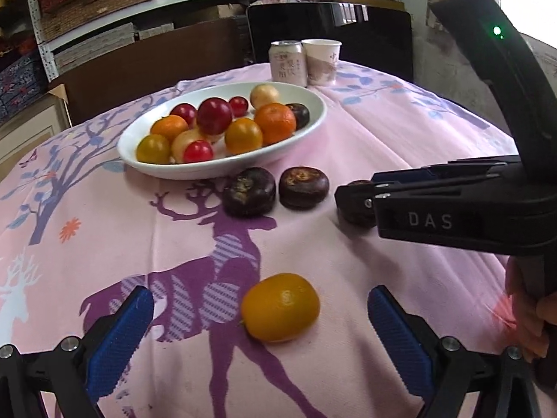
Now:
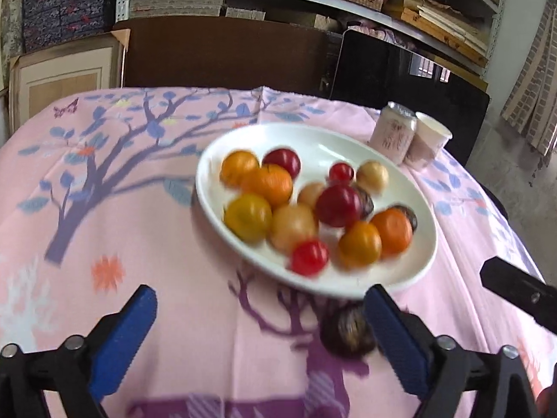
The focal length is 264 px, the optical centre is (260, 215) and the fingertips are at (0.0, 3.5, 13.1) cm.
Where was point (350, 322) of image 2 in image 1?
[238, 185]
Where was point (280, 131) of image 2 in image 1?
[182, 98]
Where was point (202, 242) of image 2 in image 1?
[132, 186]
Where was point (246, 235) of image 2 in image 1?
[152, 161]
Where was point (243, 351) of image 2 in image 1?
[160, 238]
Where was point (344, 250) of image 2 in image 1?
[228, 144]
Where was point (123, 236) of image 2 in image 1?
[78, 205]
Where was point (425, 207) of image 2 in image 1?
[317, 100]
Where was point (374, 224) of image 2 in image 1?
[253, 118]
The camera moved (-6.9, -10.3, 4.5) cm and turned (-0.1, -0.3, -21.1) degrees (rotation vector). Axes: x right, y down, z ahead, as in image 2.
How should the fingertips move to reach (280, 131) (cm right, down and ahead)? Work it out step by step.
In image 1: (182, 98)
Lens distortion: too large to triangulate
Depth by eye: about 33.5 cm
Right of the camera: about 2.7 cm
Down from the camera: about -11.1 cm
From the fingertips = (right, down, depth) - fingertips = (2.7, -11.1, 33.5) - (0.0, 3.5, 13.1) = (2.7, -14.6, 20.4) cm
Between the fingers? no
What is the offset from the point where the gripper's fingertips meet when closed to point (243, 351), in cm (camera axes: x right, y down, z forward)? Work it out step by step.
In image 1: (160, 238)
Lens distortion: too large to triangulate
Depth by eye: about 16.0 cm
Right of the camera: about -1.1 cm
Down from the camera: about 9.1 cm
From the fingertips = (right, down, depth) - fingertips = (-1.1, 9.1, 16.0) - (0.0, 3.5, 13.1) = (-1.1, 5.6, 2.9) cm
Between the fingers? no
